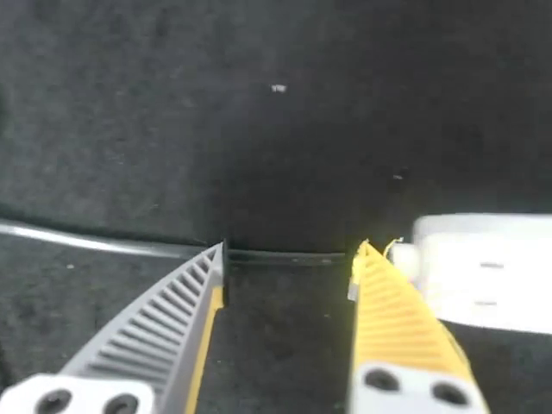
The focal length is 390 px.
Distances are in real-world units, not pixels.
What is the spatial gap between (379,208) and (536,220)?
0.149 ft

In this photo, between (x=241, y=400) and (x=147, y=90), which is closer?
(x=147, y=90)

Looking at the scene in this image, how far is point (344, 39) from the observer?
0.379 feet

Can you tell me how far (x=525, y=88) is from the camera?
0.123 metres

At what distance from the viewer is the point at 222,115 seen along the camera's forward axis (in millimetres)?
119

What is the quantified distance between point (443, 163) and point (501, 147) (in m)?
0.019

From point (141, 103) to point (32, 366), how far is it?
98 mm

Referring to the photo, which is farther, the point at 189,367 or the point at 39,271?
the point at 39,271

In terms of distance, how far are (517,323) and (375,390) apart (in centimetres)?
7.0

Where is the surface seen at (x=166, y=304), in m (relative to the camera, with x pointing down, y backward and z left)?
(0.025, -0.097, 0.025)

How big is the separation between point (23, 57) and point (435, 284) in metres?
0.140

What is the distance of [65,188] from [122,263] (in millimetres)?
29

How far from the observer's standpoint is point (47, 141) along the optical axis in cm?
11.8

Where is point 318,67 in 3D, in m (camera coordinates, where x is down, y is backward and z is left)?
(-0.040, -0.117, -0.016)

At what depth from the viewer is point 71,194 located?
12.2cm

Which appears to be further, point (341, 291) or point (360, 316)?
point (341, 291)

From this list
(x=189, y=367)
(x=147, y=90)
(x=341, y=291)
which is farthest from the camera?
(x=341, y=291)

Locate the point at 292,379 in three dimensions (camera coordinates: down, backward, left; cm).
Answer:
(6.5, -14.3, -1.0)

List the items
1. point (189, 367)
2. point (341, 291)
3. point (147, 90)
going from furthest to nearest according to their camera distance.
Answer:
1. point (341, 291)
2. point (147, 90)
3. point (189, 367)

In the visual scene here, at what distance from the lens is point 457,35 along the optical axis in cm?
11.8

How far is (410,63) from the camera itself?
0.389 ft

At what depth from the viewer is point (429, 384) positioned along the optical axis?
7.3 centimetres

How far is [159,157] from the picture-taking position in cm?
12.1
